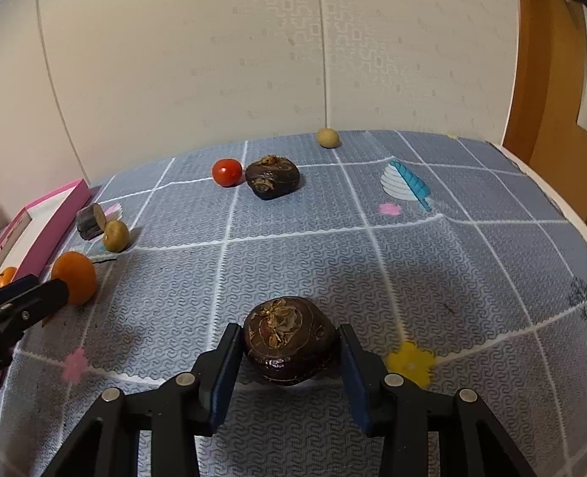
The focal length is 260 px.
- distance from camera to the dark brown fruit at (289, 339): 10.1 centimetres
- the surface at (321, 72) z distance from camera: 28.3 centimetres
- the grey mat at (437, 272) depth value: 14.9 centimetres
